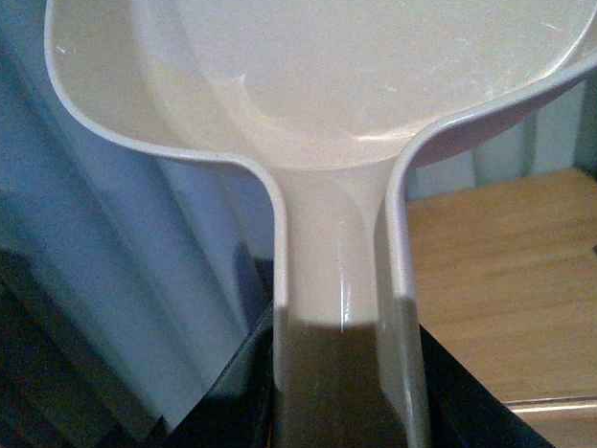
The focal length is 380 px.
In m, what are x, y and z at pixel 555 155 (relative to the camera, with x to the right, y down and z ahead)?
(0.433, -0.115, 0.638)

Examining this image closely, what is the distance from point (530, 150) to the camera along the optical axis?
0.641m

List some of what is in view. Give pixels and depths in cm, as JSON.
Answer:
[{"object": "pale pinkish-white plastic dustpan", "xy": [359, 80], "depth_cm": 16.7}]

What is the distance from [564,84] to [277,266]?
0.069 metres

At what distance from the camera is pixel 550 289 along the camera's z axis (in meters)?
0.446

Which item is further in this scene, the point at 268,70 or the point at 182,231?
the point at 182,231

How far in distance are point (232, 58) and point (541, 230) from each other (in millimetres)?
524

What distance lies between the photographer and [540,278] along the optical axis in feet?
1.523

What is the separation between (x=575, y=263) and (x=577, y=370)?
0.164m

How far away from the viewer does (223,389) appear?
0.224 feet

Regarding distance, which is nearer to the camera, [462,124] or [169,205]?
[462,124]

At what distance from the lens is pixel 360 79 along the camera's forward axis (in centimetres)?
16.6

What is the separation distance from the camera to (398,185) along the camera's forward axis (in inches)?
3.11

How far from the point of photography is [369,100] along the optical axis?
6.49 inches

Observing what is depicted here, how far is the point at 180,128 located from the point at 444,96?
118 mm

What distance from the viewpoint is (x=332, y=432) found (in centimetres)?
7.9

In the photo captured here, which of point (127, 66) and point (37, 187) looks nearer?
point (127, 66)

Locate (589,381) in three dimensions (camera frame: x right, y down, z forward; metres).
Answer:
(0.266, 0.144, 0.344)
